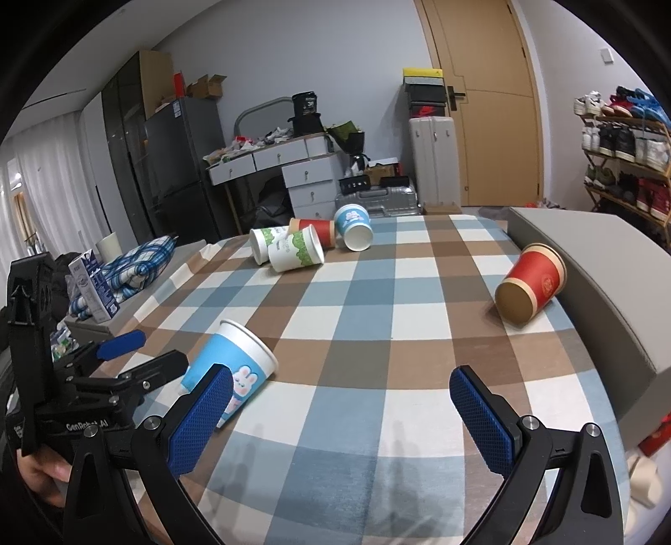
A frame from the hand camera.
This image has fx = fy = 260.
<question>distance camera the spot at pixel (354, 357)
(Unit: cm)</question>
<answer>Approx. 25 centimeters</answer>
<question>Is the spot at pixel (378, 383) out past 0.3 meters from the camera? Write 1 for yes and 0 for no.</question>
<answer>0</answer>
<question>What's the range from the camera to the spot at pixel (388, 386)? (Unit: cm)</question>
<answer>Approx. 22 centimeters</answer>
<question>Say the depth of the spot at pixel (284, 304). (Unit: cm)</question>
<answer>Approx. 36 centimeters</answer>
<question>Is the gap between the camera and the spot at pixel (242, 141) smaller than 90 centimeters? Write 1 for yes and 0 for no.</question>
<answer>0</answer>
